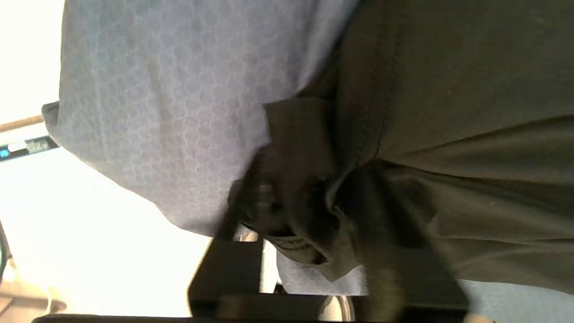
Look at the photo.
- Camera distance of the spot at pixel (196, 116)?
1) 0.328 m
2) 0.155 m
- 2
- Between the spot at pixel (241, 98) and the spot at pixel (161, 62), how far is it?
1) 0.043 m
2) 0.065 m
- 1
- From the camera, how far is the spot at pixel (213, 32)?
1) 0.235 m
2) 0.134 m
3) 0.721 m
4) 0.411 m
- 2
- Is the spot at pixel (113, 77) less than 0.1 m away from where the picture was taken?
1) No
2) Yes
- 1
